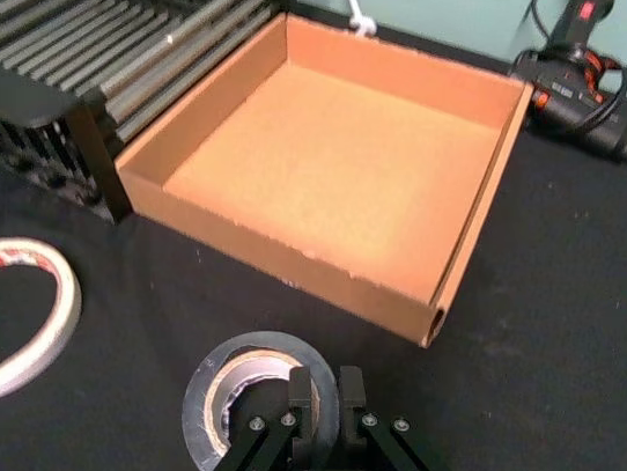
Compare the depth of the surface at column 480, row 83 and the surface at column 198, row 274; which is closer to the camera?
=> the surface at column 198, row 274
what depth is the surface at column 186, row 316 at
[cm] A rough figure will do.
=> 25 cm
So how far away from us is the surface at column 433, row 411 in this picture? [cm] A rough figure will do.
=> 22 cm
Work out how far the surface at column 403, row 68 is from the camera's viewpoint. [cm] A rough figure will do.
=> 35 cm
